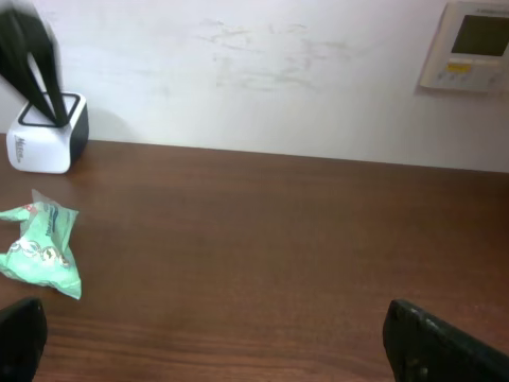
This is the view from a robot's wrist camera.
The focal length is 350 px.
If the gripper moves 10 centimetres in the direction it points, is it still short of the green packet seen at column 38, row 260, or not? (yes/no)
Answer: yes
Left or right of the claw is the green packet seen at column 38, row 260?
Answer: left
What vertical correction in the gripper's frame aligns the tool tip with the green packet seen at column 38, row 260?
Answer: down: 10.8 centimetres
